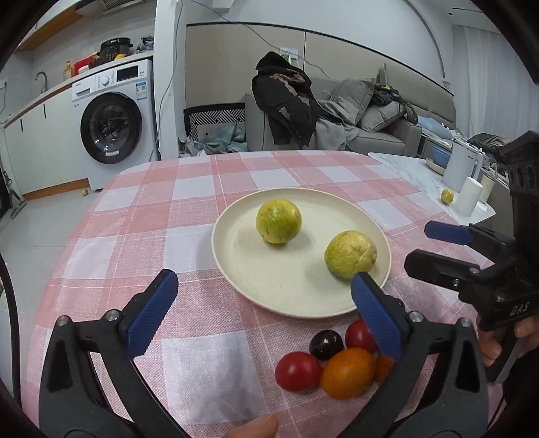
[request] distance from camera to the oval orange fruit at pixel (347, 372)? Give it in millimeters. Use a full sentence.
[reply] In this image, the depth of the oval orange fruit at pixel (347, 372) is roughly 91 mm.
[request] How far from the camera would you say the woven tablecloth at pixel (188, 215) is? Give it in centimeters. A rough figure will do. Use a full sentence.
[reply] The woven tablecloth at pixel (188, 215) is at a depth of 28 cm.
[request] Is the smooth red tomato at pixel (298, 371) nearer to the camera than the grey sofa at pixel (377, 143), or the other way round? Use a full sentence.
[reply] Between the grey sofa at pixel (377, 143) and the smooth red tomato at pixel (298, 371), the one closer to the camera is the smooth red tomato.
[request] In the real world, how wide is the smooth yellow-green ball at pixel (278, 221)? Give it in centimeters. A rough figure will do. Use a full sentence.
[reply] The width of the smooth yellow-green ball at pixel (278, 221) is 5 cm.
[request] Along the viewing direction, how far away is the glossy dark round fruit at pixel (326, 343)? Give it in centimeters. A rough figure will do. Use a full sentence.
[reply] Measured from the camera, the glossy dark round fruit at pixel (326, 343) is 12 cm away.
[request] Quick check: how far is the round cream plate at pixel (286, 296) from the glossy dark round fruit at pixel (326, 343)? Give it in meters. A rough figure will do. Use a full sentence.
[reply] A string stretched from the round cream plate at pixel (286, 296) to the glossy dark round fruit at pixel (326, 343) would measure 0.06 m.
